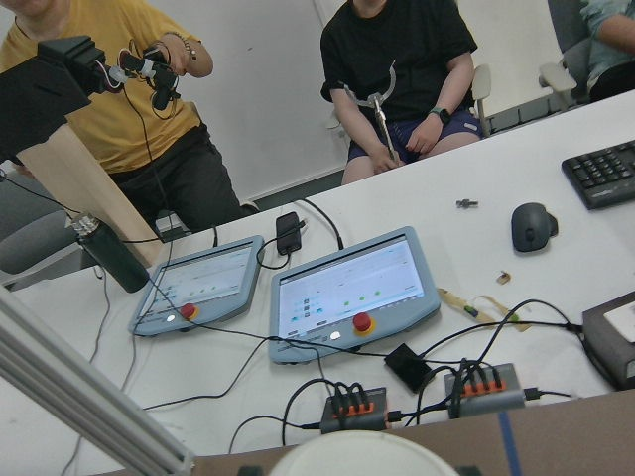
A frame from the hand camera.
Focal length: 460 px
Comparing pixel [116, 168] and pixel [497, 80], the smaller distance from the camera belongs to pixel [116, 168].
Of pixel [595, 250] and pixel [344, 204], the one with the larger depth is pixel [344, 204].
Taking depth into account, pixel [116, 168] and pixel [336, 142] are 4.2 ft apart.
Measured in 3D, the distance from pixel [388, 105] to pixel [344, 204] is 2.2 ft.
